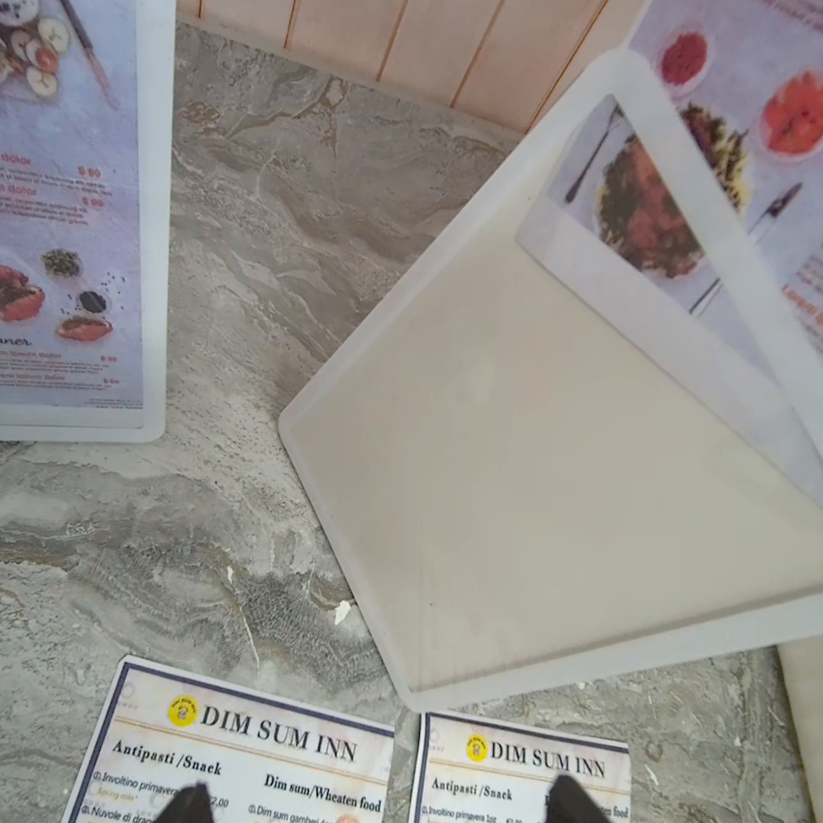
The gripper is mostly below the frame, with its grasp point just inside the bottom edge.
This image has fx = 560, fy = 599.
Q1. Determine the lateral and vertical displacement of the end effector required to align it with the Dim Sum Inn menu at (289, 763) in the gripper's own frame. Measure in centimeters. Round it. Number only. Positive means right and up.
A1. [-4, -14]

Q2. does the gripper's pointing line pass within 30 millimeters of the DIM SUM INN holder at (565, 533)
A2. No.

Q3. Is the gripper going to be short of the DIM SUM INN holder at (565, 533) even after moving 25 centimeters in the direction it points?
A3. No.

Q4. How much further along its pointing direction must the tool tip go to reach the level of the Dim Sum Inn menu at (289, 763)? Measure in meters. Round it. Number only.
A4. 0.12

